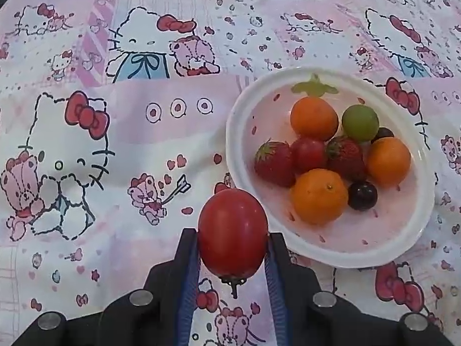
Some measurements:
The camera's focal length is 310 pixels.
Edge to edge, the cherry tomato at (233, 221) spans 2.8 cm.
The real-world width of the strawberry at (274, 165) is close to 3.1 cm.
Comparing the strawberry at (274, 165) with the cherry tomato at (233, 221), the nearer to the camera is the cherry tomato.
